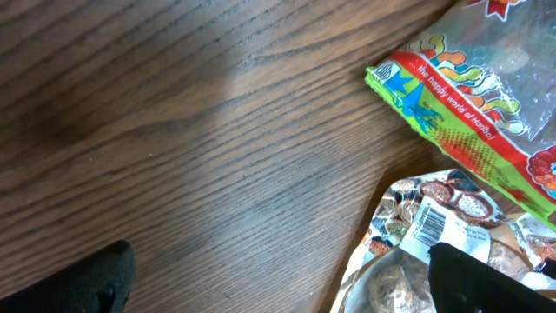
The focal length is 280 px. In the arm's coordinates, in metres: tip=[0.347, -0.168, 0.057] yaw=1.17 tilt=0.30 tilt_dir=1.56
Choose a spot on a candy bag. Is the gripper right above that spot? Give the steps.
Candy bag: at (466, 82)
Where the gripper would land: (244, 178)
Gap right in the image ≈ 0.102 m
Gap up in the image ≈ 0.053 m
Image right, in the arm's axes = (cos(yaw), sin(yaw)) = (cos(1.17), sin(1.17)) = (0.390, 0.921)
Image up, in the arm's axes = (-sin(yaw), cos(yaw)) = (-0.921, 0.390)
Move = gap right * image right + gap up * image up = 0.102 * (0.390, 0.921) + 0.053 * (-0.921, 0.390) = (-0.009, 0.115) m
New position = tip + move = (0.347, -0.168) + (-0.009, 0.115) = (0.338, -0.053) m
Length of the move = sqrt((-0.009)^2 + 0.115^2) = 0.115 m
Lined up (within 0.02 m)? 0.115 >= 0.02, so no
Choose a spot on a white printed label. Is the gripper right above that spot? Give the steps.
White printed label: at (437, 227)
Where the gripper would land: (244, 178)
Gap right in the image ≈ 0.115 m
Gap up in the image ≈ -0.035 m
Image right, in the arm's axes = (cos(yaw), sin(yaw)) = (cos(1.17), sin(1.17)) = (0.390, 0.921)
Image up, in the arm's axes = (-sin(yaw), cos(yaw)) = (-0.921, 0.390)
Move = gap right * image right + gap up * image up = 0.115 * (0.390, 0.921) + (-0.035) * (-0.921, 0.390) = (0.077, 0.092) m
New position = tip + move = (0.347, -0.168) + (0.077, 0.092) = (0.424, -0.076) m
Length of the move = sqrt(0.077^2 + 0.092^2) = 0.120 m
Lined up (within 0.02 m)? 0.120 >= 0.02, so no
